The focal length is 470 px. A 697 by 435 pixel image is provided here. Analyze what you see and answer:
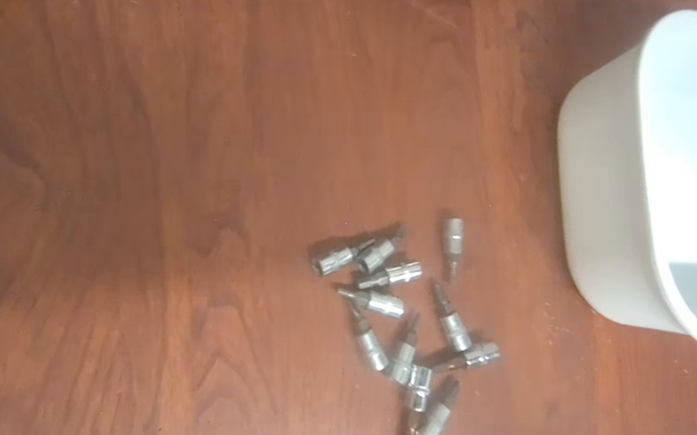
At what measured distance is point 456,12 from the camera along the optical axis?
0.284m

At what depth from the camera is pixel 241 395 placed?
0.210 m

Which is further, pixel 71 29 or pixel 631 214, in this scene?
pixel 631 214

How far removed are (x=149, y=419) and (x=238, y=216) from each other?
0.296ft

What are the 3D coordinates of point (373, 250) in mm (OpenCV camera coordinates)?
(11, 15, 235)

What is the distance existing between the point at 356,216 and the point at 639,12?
0.266 m

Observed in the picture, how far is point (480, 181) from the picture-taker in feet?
0.907

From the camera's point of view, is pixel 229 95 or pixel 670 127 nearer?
pixel 229 95

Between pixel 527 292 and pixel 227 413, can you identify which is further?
pixel 527 292

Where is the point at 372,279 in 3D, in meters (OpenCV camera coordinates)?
(0.011, 0.029, 0.236)

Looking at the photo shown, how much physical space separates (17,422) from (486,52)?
0.295 metres

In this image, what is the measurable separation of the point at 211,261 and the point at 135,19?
11.2 cm

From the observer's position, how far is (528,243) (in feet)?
0.934

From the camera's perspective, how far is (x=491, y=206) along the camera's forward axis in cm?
27.7

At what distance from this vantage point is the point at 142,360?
19.5 centimetres

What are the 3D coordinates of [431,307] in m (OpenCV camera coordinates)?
(0.043, 0.045, 0.254)

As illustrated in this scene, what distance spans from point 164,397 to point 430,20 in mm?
234

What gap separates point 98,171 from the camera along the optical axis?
0.195m

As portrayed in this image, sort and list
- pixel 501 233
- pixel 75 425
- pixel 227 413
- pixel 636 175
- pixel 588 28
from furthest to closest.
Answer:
pixel 588 28, pixel 501 233, pixel 636 175, pixel 227 413, pixel 75 425

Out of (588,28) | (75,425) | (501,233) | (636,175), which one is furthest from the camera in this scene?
(588,28)

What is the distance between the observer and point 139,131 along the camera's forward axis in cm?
20.4

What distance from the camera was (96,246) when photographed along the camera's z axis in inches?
7.55

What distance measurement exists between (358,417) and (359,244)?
3.10 inches
